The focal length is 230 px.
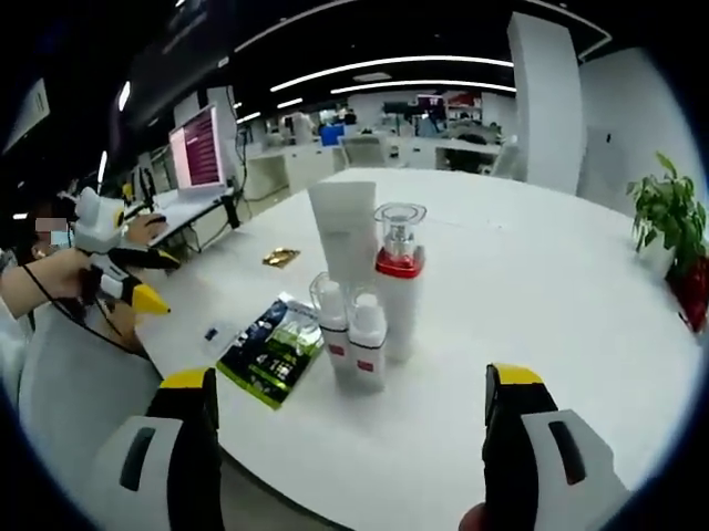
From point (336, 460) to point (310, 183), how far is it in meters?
2.924

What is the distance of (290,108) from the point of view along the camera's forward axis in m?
4.646

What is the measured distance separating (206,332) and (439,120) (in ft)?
12.418

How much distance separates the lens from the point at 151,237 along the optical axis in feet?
1.272

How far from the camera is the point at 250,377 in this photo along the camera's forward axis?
0.798ft

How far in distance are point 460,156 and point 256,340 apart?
10.161ft

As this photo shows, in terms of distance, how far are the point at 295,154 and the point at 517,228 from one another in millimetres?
2798

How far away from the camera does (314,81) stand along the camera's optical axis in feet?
13.750

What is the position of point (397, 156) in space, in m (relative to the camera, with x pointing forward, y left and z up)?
(2.214, -0.485, 1.146)

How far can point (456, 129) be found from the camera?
302.4 centimetres

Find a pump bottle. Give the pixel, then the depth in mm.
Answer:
(398, 283), 187 mm

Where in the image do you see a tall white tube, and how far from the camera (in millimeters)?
(345,231), 202 millimeters

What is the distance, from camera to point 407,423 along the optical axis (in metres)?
0.186

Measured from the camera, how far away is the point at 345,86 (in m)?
4.358

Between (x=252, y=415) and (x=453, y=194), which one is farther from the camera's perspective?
(x=453, y=194)

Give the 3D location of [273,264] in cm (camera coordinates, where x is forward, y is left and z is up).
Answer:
(45.9, 15.6, 0.4)

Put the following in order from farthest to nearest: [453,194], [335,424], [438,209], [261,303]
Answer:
[453,194] → [438,209] → [261,303] → [335,424]

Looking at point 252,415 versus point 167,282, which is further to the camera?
point 167,282

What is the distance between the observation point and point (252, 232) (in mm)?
618
